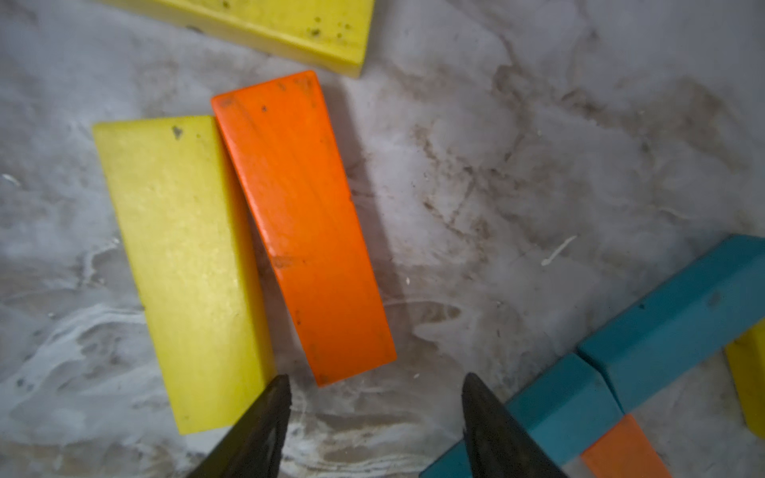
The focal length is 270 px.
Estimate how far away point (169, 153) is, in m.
0.07
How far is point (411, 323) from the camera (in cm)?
10.8
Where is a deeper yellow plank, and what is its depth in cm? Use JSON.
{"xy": [171, 178], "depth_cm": 7.2}
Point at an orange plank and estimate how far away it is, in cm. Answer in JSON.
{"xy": [272, 116], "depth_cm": 7.3}
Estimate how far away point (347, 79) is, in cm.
8.6
